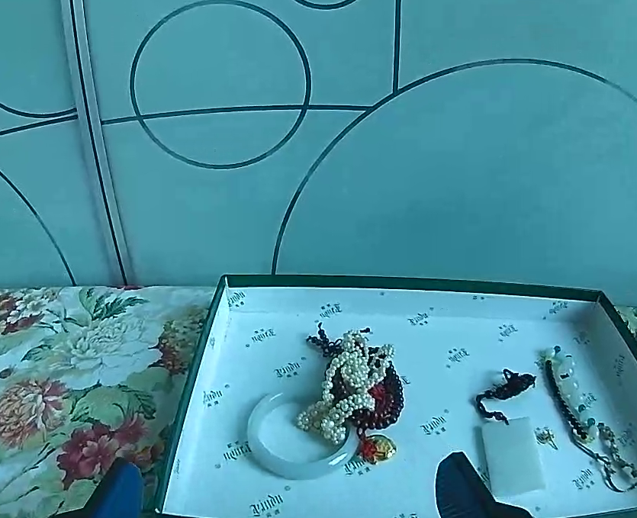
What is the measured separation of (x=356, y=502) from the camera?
23.7 cm

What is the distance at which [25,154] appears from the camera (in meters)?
0.391

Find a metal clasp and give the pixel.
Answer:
[583, 417]

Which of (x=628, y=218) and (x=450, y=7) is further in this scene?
(x=628, y=218)

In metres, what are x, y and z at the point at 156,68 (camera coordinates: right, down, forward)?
(-0.131, -0.166, 0.357)

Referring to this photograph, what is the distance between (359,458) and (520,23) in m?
0.358

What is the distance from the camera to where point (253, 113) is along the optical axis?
381 millimetres

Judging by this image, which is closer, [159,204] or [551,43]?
[551,43]

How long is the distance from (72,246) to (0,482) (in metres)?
0.275

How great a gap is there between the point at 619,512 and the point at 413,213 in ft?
0.994

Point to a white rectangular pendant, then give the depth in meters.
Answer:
(514, 463), 0.250 meters

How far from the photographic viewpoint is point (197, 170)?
407 mm

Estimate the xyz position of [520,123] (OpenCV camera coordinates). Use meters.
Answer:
(0.177, -0.125, 0.376)

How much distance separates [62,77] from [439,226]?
0.371 m

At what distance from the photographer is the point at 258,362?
334 mm

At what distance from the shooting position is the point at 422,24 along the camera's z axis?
0.339m

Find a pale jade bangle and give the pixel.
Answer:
(285, 455)

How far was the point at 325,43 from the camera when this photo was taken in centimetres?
34.9

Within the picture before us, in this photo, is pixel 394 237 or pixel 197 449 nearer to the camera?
pixel 197 449

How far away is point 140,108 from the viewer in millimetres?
376
